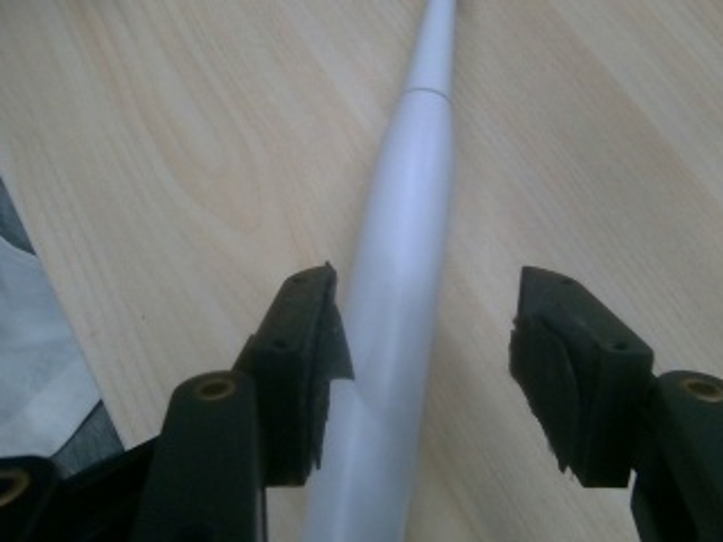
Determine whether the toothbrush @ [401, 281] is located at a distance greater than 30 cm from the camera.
nope
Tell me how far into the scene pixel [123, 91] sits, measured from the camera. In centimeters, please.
approx. 17.4 cm
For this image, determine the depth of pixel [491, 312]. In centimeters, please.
approx. 14.8 cm
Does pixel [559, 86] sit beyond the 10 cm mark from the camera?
yep
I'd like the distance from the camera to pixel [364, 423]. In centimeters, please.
approx. 11.3 cm
